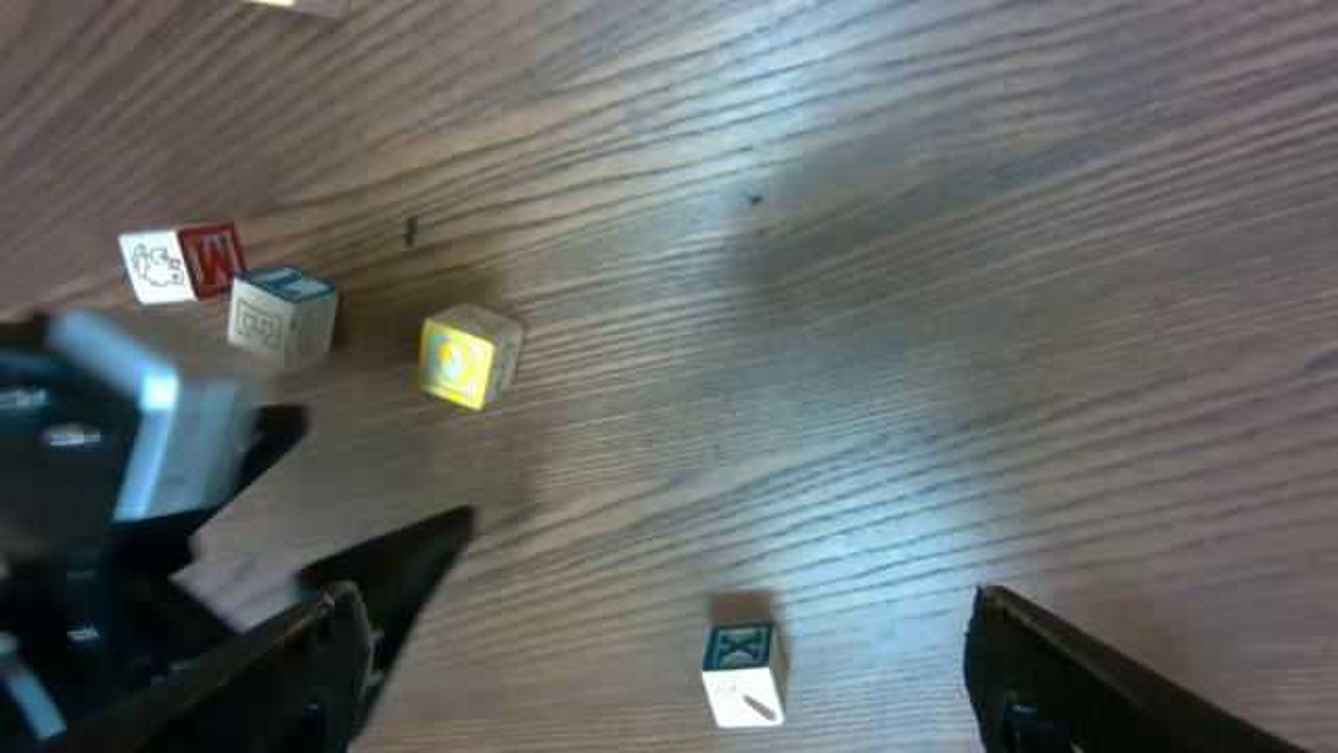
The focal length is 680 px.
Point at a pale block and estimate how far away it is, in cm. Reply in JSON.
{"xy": [182, 260], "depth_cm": 27.6}
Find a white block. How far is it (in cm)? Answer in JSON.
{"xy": [285, 302], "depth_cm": 27.3}
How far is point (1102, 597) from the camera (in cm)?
26.7
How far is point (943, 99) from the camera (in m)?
0.223
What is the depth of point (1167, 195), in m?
0.218
